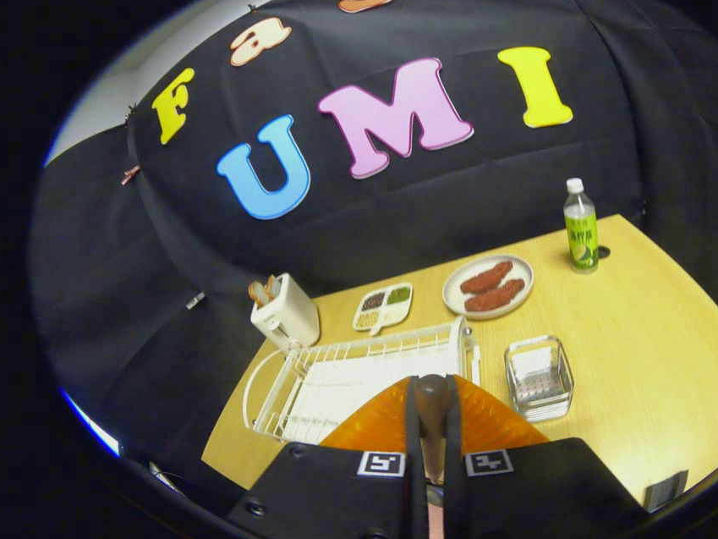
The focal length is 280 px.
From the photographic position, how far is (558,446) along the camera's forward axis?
0.163ft

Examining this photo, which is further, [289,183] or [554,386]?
[289,183]

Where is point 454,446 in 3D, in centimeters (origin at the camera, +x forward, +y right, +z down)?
(7.1, 2.7, 6.9)

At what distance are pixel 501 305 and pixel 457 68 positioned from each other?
681mm

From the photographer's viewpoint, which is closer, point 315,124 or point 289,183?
point 315,124

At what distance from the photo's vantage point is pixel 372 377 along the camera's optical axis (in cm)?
48.7

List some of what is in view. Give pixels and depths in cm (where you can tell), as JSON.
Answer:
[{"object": "white dish rack", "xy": [326, 375], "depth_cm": 55.9}, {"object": "spoon", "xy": [432, 396]}, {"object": "orange plate", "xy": [492, 422], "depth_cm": 8.2}]

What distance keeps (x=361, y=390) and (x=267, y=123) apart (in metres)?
0.829

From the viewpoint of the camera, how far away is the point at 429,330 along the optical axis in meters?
0.436

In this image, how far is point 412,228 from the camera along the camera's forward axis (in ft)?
2.554

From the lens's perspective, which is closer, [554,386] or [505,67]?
[554,386]

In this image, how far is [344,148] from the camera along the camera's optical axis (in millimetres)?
694

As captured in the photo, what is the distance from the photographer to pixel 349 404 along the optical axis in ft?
1.494

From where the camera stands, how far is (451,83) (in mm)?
529

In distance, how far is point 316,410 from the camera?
0.479 metres

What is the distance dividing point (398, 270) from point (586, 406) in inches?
27.41

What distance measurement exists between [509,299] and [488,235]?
34.6 centimetres

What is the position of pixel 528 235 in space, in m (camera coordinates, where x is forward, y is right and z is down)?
(0.700, 0.494, -0.118)
